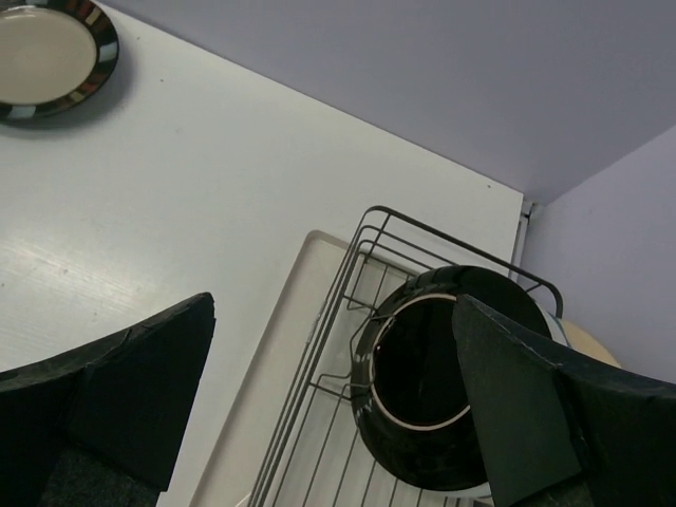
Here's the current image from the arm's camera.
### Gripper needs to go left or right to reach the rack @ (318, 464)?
To line up with the rack @ (318, 464), the gripper must shift left.

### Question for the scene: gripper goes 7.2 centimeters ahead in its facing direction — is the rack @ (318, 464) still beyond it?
No.

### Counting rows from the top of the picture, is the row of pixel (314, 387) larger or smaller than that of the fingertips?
The row number is larger for pixel (314, 387).

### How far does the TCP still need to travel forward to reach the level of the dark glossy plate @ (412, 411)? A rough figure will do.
The forward distance from the fingertips along the gripper's pointing direction to the dark glossy plate @ (412, 411) is 0.06 meters.

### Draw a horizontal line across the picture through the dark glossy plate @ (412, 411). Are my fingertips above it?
Yes.

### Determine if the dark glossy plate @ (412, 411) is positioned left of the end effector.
No.

